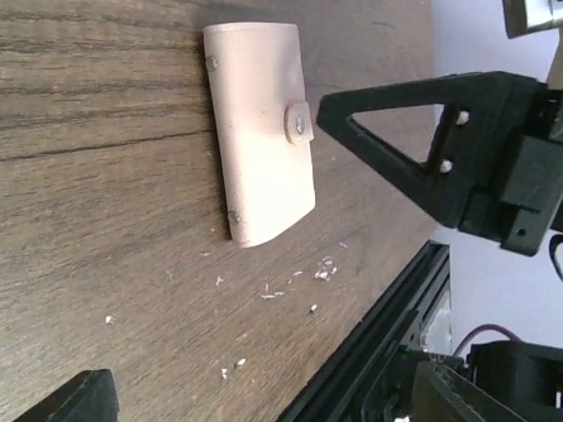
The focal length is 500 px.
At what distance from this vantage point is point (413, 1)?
55.9cm

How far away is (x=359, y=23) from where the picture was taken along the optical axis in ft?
1.36

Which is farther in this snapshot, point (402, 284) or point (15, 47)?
point (402, 284)

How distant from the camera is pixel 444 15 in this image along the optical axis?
2.225 ft

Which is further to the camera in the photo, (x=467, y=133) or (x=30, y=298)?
(x=467, y=133)

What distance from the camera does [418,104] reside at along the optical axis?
8.35 inches

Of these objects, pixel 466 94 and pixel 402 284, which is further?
pixel 402 284

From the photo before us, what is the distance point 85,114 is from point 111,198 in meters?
0.03

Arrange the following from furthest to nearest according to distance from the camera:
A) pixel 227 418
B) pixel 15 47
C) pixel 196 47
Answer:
pixel 227 418
pixel 196 47
pixel 15 47

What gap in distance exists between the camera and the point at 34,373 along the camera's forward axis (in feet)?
0.51

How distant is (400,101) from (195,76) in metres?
0.09

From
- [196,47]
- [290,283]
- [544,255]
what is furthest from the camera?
[544,255]

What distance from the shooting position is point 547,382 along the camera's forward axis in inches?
15.69

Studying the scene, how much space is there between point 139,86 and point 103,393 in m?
0.14

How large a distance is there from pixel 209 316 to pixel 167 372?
3.5 cm

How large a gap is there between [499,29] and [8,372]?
0.69 meters

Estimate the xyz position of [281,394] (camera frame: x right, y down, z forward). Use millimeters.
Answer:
(0, 114, 306)

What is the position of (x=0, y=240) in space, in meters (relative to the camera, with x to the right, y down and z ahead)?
(-0.085, 0.009, 0.146)

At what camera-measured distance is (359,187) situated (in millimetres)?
419

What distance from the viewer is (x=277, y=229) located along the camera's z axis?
0.27 metres

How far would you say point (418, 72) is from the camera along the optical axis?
58.2 cm

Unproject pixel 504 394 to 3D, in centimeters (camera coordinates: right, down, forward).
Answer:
(17.9, 14.8, 40.2)

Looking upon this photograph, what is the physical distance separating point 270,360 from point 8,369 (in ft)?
0.55
